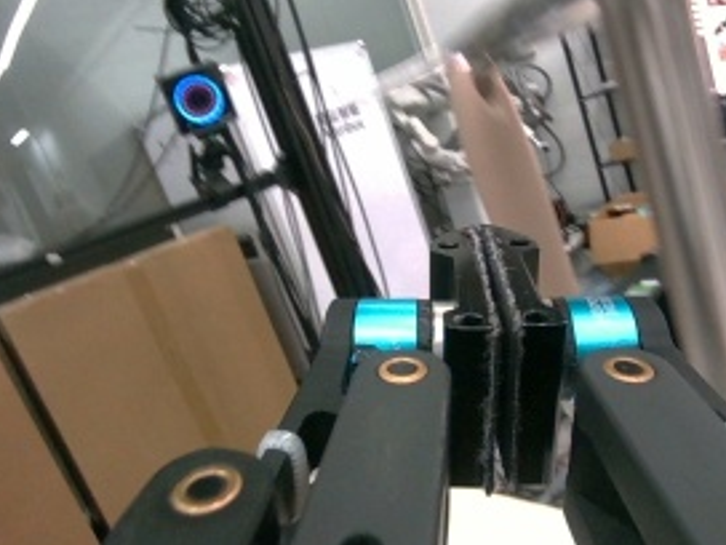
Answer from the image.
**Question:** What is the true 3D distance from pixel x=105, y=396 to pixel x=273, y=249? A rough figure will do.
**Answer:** 0.8 metres

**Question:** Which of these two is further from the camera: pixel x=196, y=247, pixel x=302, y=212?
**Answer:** pixel x=196, y=247

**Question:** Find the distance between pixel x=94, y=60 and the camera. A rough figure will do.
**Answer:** 2.6 metres

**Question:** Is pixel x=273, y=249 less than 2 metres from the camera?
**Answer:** yes

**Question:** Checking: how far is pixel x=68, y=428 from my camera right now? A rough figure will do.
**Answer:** 1.8 metres

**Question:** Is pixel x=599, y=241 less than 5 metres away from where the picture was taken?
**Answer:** yes

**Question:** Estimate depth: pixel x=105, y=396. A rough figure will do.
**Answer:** 1.8 metres

